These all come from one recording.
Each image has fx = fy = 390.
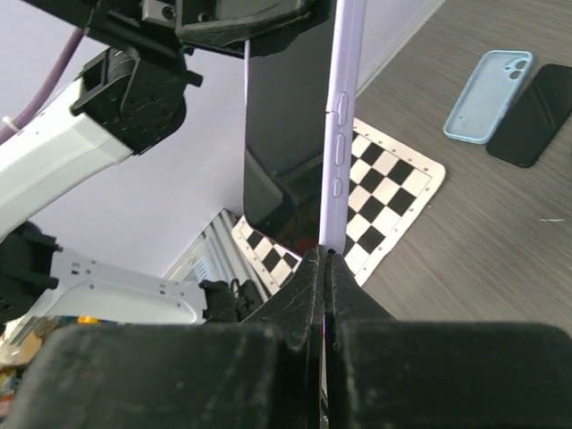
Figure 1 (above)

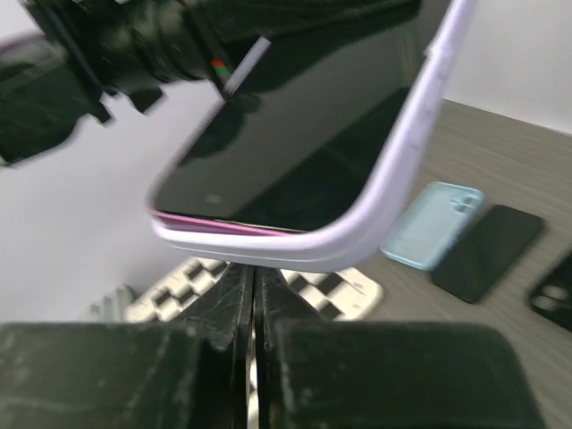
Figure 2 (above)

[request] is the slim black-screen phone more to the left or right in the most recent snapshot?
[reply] Right
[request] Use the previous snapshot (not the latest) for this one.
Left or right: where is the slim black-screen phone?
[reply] Right
